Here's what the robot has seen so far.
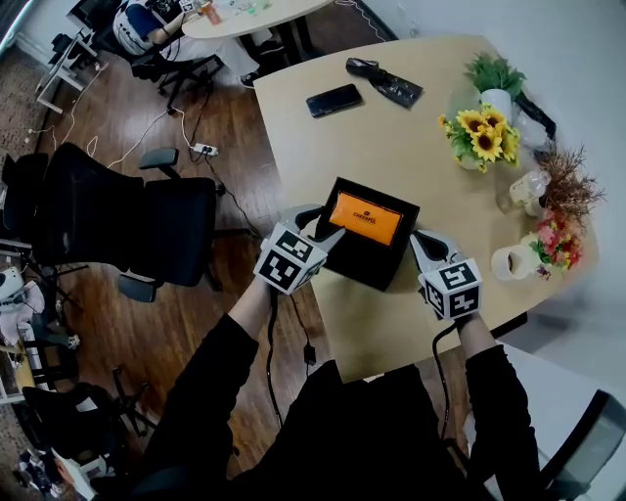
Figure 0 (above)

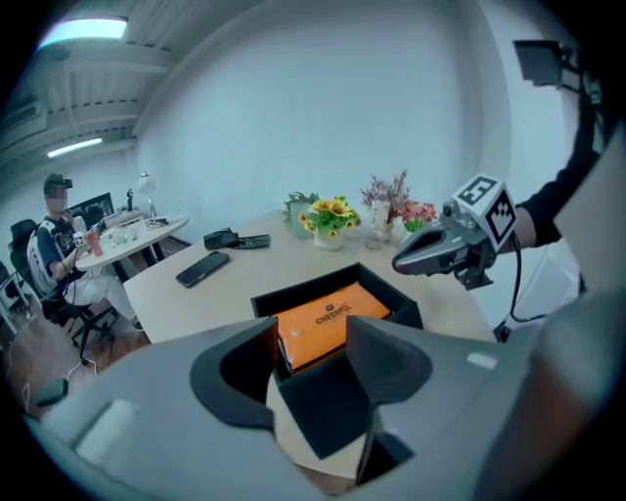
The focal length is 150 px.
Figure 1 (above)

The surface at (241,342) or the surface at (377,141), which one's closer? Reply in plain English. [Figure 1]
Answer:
The surface at (241,342) is closer to the camera.
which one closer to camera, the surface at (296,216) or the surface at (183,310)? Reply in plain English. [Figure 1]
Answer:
The surface at (183,310), I think.
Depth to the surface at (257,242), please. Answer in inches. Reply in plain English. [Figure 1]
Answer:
Looks like 21.4 inches.
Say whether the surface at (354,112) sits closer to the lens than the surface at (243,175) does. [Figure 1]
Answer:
Yep.
